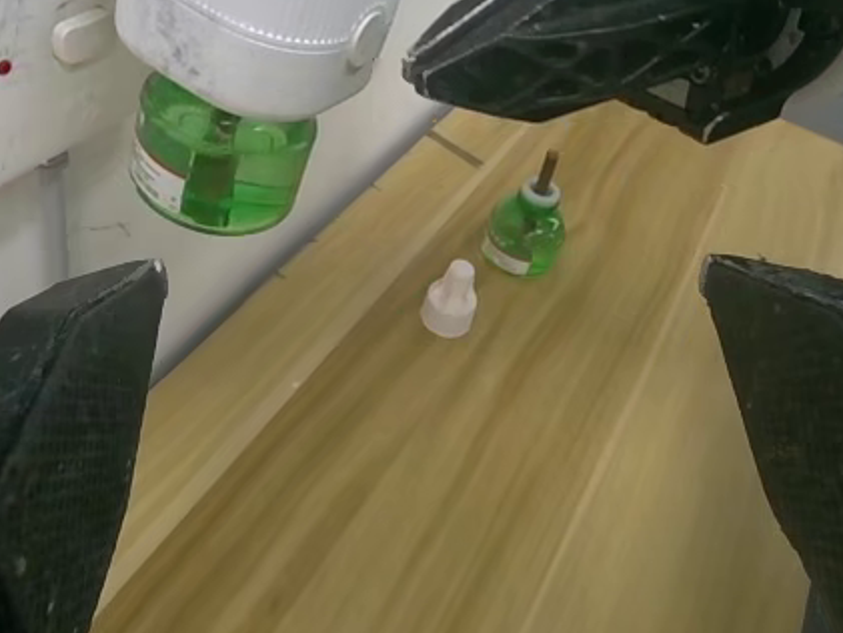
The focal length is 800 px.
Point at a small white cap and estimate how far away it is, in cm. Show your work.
Location: (449, 303)
Edges: (423, 298), (477, 298)
Apparent size = 477 - 423 = 54 px
True size ≈ 2.8 cm
Depth = focal length · true size / apparent size = 800 · 2.8 / 54 = 41.5 cm
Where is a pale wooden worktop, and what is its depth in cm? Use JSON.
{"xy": [531, 499], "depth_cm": 35.4}
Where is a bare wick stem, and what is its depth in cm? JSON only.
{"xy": [547, 169], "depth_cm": 42.6}
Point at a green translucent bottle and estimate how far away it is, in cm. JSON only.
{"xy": [225, 163], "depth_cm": 17.8}
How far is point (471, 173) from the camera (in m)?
0.52
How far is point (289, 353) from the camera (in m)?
0.40
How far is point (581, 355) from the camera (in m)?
0.42
